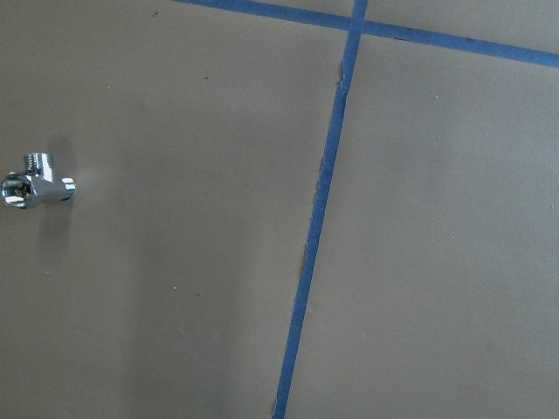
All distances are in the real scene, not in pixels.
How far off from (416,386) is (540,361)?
0.336 ft

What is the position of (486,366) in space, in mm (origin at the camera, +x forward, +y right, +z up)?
(331, 169, -130)

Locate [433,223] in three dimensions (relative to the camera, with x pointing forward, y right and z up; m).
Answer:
(0.324, 0.123, -0.013)

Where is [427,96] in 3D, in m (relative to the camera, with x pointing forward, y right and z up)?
(0.317, 0.115, 0.088)

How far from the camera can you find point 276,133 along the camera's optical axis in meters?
0.324

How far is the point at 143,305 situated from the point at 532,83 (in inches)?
14.16

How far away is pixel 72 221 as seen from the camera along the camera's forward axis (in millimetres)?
338

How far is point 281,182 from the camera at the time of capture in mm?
327

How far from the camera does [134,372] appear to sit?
0.345 metres

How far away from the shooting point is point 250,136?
32.5 cm

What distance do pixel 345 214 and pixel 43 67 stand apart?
0.274 metres

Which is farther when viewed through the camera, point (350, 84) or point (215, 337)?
point (215, 337)

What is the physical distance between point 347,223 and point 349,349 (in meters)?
0.105

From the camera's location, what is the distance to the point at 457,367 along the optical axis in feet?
1.089

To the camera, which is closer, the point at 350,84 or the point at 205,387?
the point at 350,84

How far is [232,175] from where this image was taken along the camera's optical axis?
32.8 centimetres

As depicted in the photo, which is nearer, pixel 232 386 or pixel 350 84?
pixel 350 84

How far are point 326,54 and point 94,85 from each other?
18.8 cm

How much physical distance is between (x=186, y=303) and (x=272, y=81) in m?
0.195

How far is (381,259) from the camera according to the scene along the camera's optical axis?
1.077 ft

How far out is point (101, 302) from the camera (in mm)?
342
